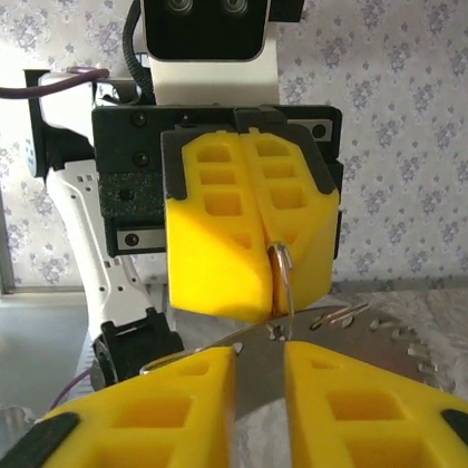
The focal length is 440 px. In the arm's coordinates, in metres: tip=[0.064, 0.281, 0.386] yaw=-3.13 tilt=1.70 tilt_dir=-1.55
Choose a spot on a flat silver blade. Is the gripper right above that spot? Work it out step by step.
Flat silver blade: at (261, 366)
Spot straight below the gripper: below the picture
Gap right in the picture ≈ 0.001 m
Gap up in the picture ≈ 0.013 m
Picture right, in the arm's axes = (cos(yaw), sin(yaw)) = (cos(-3.13), sin(-3.13)) = (-1.000, -0.012)
Picture up, in the arm's axes = (-sin(yaw), cos(yaw)) = (0.012, -1.000)
Move = gap right × picture right + gap up × picture up = 0.001 × (-1.000, -0.012) + 0.013 × (0.012, -1.000) = (-0.001, -0.013) m
Goal = tip + move = (0.064, 0.281) + (-0.001, -0.013) = (0.063, 0.268) m
Length of the move = √((-0.001)² + (-0.013)²) = 0.013 m
Lined up (within 0.02 m)? 0.013 < 0.02, so yes
